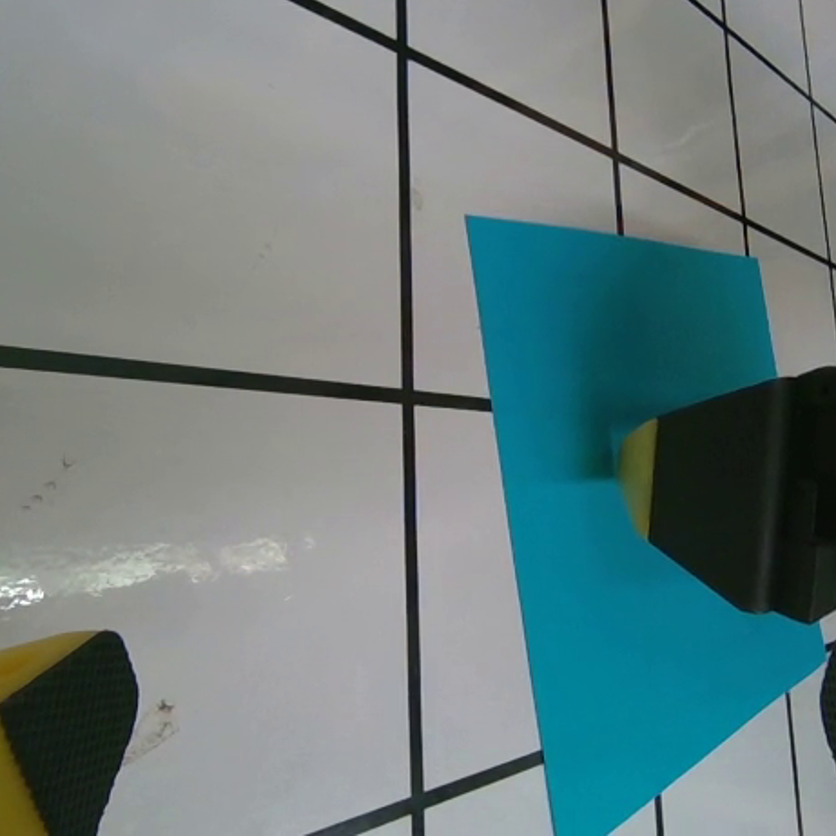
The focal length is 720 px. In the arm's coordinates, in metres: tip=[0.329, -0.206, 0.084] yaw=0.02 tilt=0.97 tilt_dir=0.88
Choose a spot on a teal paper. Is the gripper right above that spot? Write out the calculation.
Teal paper: pixel (610, 332)
Going straight down, the gripper lands at: (223, 626)
Gap right in the image ~ 0.133 m
Gap up in the image ~ 0.091 m
Image right, in the arm's axes = (cos(yaw), sin(yaw)) = (cos(0.02), sin(0.02)) = (1.000, 0.020)
Image up, in the arm's axes = (-sin(yaw), cos(yaw)) = (-0.020, 1.000)
Move = gap right * image right + gap up * image up = 0.133 * (1.000, 0.020) + 0.091 * (-0.020, 1.000) = (0.131, 0.094) m
New position = tip + move = (0.329, -0.206) + (0.131, 0.094) = (0.460, -0.112) m
Distance to move = sqrt(0.131**2 + 0.094**2) = 0.161 m
Lined up (within 0.02 m)? 0.161 >= 0.02, so no
